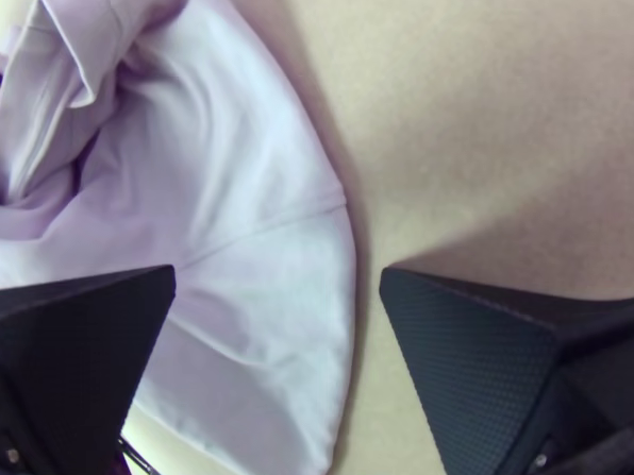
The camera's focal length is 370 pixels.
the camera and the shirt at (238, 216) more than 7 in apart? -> no
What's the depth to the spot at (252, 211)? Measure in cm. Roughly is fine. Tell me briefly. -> Measured from the camera, the spot at (252, 211) is 12 cm away.
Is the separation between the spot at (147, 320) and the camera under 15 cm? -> yes
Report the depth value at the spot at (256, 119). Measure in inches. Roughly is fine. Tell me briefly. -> The spot at (256, 119) sits 4 in from the camera.
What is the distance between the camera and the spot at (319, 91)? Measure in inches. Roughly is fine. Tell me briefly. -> The spot at (319, 91) has a depth from the camera of 4 in.
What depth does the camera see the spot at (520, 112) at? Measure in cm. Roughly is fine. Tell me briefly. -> In this image, the depth of the spot at (520, 112) is roughly 8 cm.
